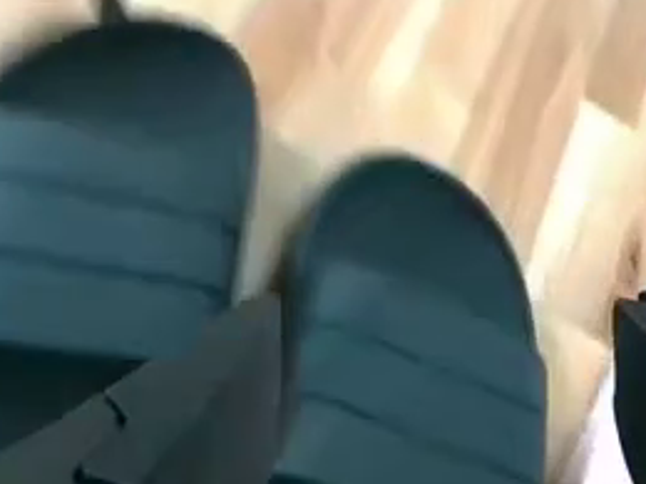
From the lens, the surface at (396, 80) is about 36.8 centimetres away.
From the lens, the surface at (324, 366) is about 23.6 centimetres away.
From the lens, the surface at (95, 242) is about 20.6 centimetres away.
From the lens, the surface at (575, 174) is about 38.5 centimetres away.
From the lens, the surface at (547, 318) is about 35.9 centimetres away.
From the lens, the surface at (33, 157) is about 21.4 centimetres away.
